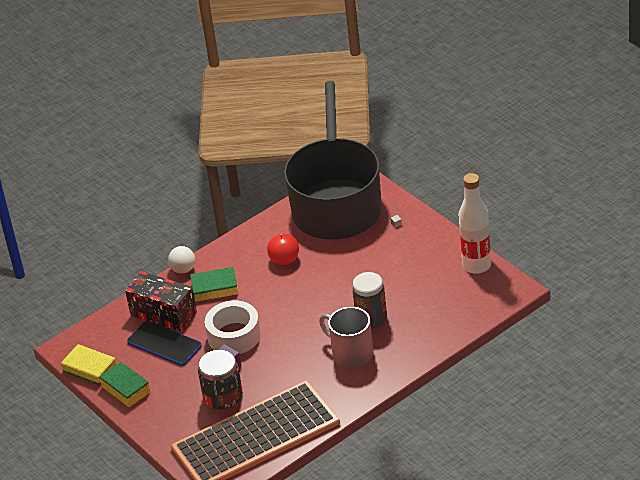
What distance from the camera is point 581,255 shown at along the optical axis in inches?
220.77

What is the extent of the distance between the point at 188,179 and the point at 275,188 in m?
0.261

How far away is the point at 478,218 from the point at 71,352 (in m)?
0.860

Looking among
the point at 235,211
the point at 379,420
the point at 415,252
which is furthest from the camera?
the point at 235,211

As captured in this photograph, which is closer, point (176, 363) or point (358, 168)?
point (176, 363)

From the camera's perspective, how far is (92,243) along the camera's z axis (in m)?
5.839

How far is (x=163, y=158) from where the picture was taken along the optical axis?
6088mm

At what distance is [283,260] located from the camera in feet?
14.261

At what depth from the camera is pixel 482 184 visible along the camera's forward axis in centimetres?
586.4

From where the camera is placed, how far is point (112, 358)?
13.726 feet

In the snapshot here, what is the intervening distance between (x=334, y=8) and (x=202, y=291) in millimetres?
1429

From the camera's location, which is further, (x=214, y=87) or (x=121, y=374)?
(x=214, y=87)

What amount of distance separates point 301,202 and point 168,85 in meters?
2.045

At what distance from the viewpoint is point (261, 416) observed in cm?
404.2

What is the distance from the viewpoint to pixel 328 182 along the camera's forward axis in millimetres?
4559

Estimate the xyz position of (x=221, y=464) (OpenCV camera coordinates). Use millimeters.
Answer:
(-186, 423, 3955)

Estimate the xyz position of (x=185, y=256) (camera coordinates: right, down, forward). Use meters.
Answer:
(-0.279, 0.034, 4.355)
